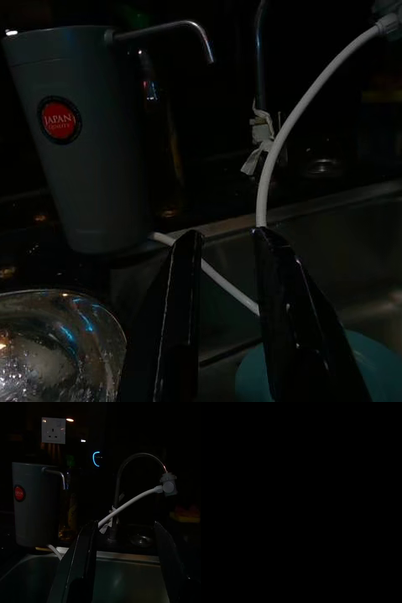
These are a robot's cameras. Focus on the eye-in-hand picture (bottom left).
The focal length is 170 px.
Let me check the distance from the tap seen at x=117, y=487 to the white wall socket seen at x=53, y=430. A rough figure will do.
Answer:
11 in
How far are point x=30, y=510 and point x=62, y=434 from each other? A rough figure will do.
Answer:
11 in
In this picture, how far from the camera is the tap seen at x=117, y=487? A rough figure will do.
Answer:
21 in
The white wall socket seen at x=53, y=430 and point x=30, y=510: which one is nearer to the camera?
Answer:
point x=30, y=510
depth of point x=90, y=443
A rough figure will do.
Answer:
23 in
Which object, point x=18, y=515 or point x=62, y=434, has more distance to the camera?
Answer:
point x=62, y=434
